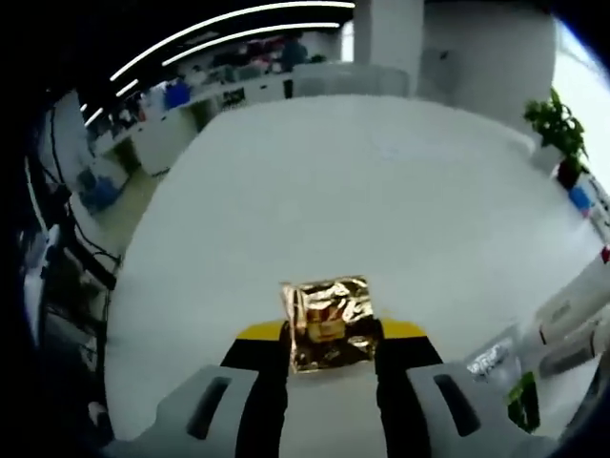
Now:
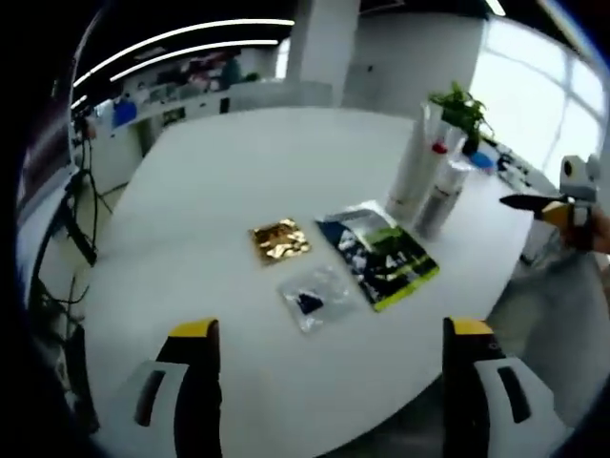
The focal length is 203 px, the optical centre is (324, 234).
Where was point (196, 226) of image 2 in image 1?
hidden
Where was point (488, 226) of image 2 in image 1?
out of view
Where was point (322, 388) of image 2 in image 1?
out of view
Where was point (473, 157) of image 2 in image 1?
[571, 191]
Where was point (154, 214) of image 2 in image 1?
[167, 300]
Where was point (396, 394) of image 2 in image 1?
out of view
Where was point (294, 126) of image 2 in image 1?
[383, 126]
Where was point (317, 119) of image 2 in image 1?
[409, 117]
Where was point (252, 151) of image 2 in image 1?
[326, 173]
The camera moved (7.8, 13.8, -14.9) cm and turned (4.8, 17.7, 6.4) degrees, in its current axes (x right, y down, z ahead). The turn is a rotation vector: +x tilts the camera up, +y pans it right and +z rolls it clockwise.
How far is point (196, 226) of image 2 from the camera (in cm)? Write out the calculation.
Match in image 1: hidden, so can't triangulate
Depth by eye ≈ 24.2 cm
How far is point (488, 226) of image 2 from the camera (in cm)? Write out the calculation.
Match in image 1: out of view, so can't triangulate
Depth by eye ≈ 34.9 cm
